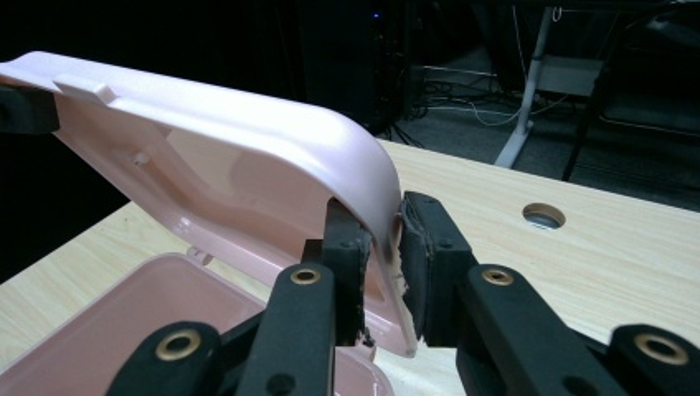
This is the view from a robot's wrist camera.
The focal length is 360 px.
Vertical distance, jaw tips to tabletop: 24.2 cm
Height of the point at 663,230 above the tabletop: 0.0 cm
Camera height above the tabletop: 31.8 cm
